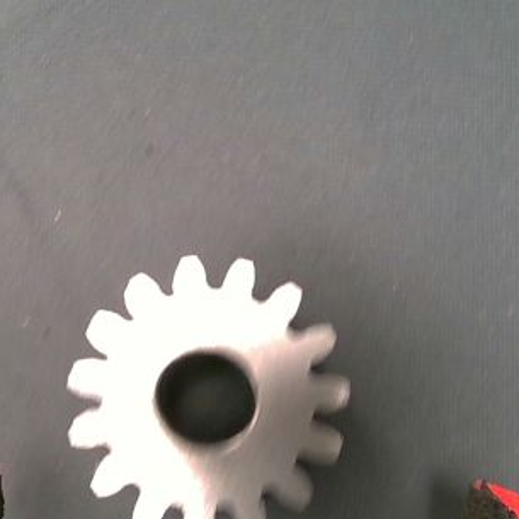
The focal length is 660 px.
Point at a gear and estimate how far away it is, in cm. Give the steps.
Position in the image: (216, 322)
Endpoints: (99, 401), (344, 401)
Size in the image = 344 − 99 = 245 px
Real size ≈ 3.5 cm
Distance = focal length × real size / size in the image = 660 × 3.5 / 245 = 9.4 cm
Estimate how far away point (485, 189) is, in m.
0.119
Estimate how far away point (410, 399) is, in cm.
11.7
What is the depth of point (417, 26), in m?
0.122
